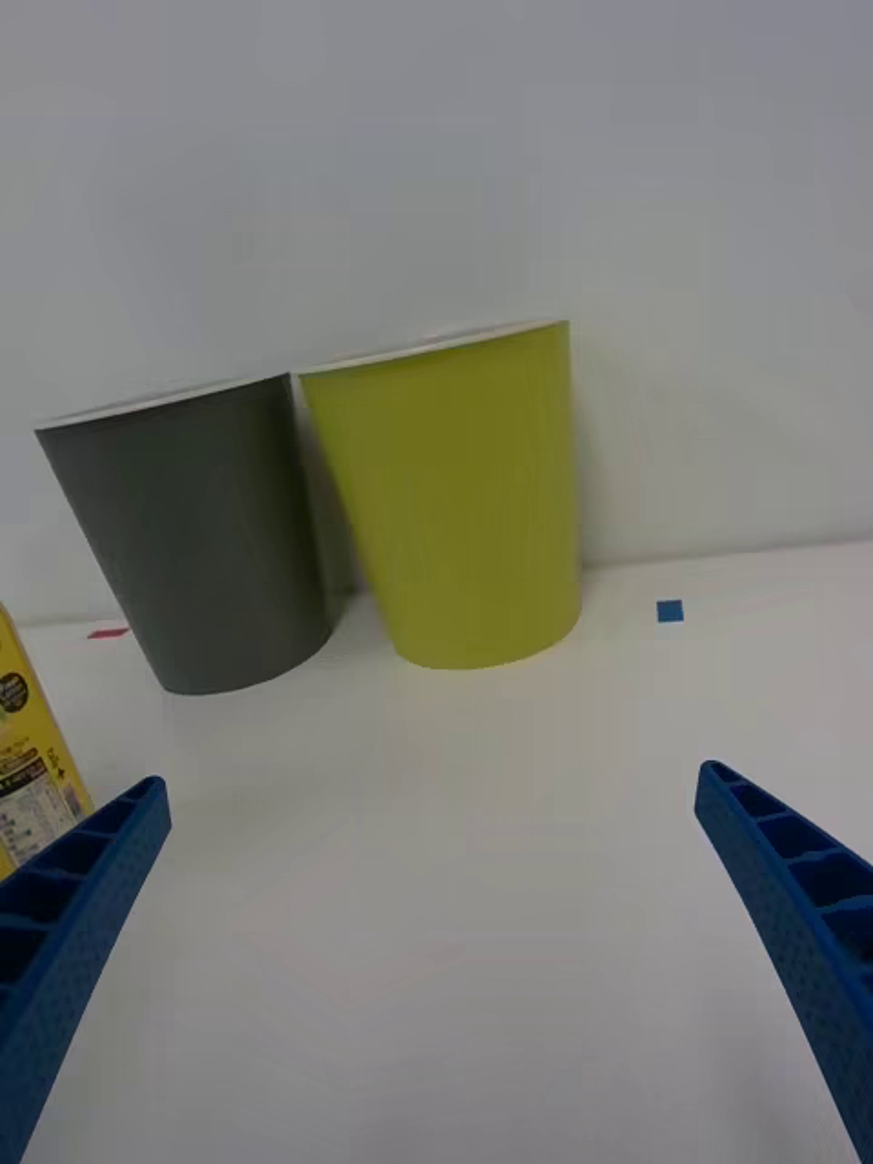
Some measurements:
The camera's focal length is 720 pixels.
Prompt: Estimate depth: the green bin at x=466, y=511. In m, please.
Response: 0.485 meters

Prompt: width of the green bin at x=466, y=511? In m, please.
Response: 0.169 meters

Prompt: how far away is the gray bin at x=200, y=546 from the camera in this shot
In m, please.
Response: 0.521 meters

